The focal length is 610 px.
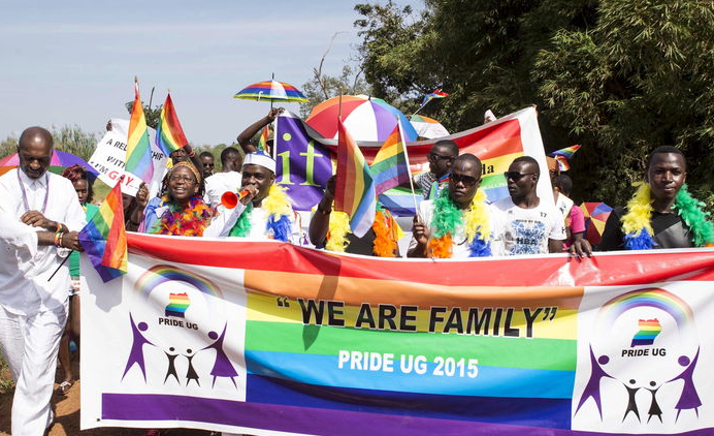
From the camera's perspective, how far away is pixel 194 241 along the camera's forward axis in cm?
392

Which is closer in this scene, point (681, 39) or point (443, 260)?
point (443, 260)

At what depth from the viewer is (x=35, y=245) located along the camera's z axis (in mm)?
3717

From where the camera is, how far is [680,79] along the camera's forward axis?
26.6ft

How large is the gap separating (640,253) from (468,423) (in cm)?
146

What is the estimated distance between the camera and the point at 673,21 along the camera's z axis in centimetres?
770

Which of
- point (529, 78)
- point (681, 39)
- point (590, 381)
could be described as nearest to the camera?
point (590, 381)

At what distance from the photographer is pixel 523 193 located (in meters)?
4.31

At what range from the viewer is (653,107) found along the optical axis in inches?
352

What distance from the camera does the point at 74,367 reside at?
5.86 meters

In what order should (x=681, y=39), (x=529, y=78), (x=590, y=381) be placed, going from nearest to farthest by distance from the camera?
(x=590, y=381)
(x=681, y=39)
(x=529, y=78)

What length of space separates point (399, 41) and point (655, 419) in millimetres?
26284

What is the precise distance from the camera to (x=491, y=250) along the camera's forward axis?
405 cm

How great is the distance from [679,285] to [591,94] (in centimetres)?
702

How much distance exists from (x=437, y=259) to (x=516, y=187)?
3.09 feet

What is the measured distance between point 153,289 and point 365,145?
3445mm

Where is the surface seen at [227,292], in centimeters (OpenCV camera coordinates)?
(-84, 48, 393)

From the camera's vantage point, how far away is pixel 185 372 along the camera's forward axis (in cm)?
395

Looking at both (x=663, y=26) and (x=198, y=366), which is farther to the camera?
(x=663, y=26)

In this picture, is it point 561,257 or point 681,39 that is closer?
point 561,257

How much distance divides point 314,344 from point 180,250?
3.45ft

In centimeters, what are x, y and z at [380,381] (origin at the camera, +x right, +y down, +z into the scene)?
(14, 102, 379)

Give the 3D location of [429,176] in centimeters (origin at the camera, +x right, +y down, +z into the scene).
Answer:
(68, -39, 570)
